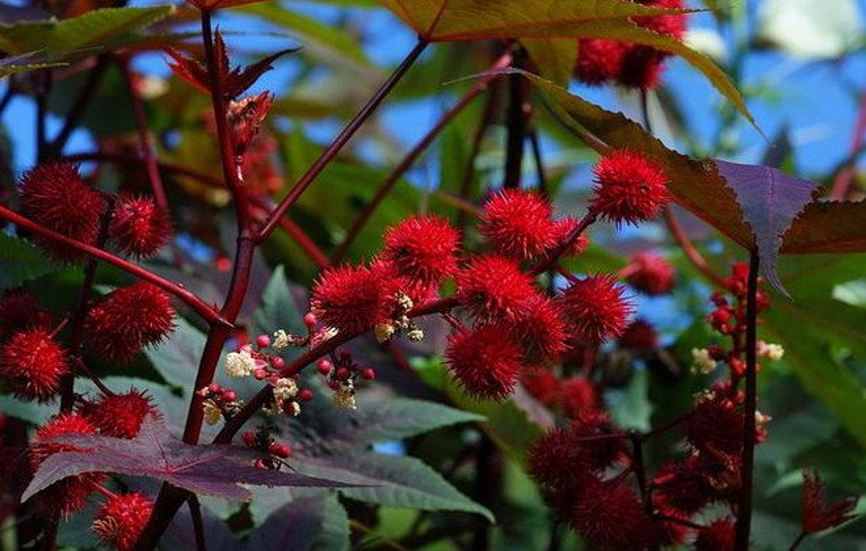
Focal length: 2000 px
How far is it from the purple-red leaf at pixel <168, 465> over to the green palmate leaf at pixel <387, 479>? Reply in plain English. approx 18.8 cm
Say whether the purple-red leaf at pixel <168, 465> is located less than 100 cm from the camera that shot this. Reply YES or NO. YES
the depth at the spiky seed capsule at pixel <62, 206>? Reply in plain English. Depth: 66.9 cm.
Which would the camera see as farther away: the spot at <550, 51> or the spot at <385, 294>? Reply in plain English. The spot at <550, 51> is further away.
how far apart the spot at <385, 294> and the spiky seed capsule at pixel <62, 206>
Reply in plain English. 11.6 cm or so.
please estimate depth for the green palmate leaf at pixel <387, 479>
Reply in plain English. Roughly 80.0 cm from the viewpoint.
